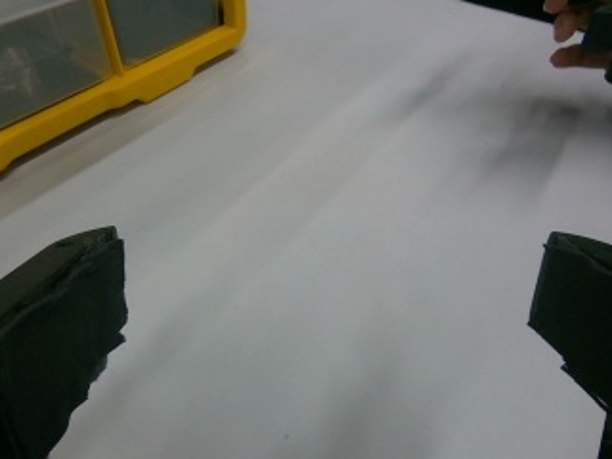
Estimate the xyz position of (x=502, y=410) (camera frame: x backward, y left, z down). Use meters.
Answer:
(-0.193, -0.090, 0.083)

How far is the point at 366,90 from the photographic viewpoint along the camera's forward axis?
0.367 m

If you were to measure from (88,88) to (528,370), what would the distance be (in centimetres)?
33.3

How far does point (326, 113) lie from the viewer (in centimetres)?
33.9

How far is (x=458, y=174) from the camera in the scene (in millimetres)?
300

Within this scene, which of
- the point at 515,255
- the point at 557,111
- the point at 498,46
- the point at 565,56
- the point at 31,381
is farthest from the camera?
the point at 498,46

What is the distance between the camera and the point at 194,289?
22.2cm

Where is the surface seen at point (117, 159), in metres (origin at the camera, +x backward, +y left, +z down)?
(-0.286, 0.133, -0.049)

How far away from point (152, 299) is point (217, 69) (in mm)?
243

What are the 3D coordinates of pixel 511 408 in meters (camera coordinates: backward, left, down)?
(-0.194, -0.095, 0.082)

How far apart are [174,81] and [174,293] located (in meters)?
0.207

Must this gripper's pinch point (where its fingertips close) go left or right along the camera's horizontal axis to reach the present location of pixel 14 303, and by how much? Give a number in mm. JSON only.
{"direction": "left", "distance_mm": 49}

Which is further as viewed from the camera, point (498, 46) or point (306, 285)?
point (498, 46)

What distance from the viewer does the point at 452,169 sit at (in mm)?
304

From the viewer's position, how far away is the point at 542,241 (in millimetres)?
264

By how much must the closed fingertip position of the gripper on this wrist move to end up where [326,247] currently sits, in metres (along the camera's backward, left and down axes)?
(-0.133, -0.007, 0.003)

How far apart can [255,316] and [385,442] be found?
0.084 metres

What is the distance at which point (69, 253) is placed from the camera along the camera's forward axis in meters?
0.077

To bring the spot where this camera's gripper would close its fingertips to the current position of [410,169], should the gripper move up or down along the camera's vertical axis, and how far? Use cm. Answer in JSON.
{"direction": "up", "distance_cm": 5.1}

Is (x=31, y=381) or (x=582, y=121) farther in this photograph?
(x=582, y=121)

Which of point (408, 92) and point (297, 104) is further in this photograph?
point (408, 92)

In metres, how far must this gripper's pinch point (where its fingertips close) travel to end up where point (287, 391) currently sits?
0.103

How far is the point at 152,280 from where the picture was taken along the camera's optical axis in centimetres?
22.3

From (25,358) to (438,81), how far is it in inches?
15.62

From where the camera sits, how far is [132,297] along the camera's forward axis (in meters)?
0.215

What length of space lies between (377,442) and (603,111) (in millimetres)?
357

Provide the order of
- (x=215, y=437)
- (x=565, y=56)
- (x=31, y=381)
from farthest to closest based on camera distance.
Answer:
1. (x=565, y=56)
2. (x=215, y=437)
3. (x=31, y=381)
